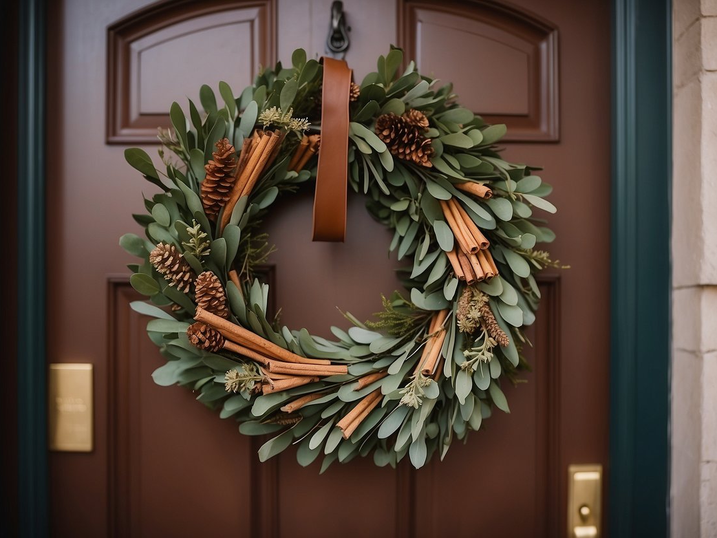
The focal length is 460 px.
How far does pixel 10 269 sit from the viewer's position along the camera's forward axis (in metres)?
0.87

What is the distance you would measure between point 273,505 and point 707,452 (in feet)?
2.59

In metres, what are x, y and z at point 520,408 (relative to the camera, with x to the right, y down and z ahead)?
(0.32, 0.27, 0.91)

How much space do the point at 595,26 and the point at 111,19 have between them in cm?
95

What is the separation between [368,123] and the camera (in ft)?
2.66

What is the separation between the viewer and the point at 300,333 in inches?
30.9

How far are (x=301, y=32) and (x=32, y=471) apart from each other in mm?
983

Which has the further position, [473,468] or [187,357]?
[473,468]

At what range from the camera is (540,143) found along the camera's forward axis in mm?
914

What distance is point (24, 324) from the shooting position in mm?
861

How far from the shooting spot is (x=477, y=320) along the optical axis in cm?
75

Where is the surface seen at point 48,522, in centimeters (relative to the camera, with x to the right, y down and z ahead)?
(-60, 49, 87)

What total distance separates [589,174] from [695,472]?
57 cm

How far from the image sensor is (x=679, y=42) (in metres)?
0.85

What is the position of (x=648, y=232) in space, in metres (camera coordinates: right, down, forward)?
(0.55, -0.07, 0.88)

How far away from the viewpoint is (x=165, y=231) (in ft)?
2.50

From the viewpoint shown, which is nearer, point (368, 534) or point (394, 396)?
point (394, 396)

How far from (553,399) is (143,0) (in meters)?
1.12

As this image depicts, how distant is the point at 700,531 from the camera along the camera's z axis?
2.67 ft

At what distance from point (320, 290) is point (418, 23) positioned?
0.56 metres

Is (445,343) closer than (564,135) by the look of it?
Yes
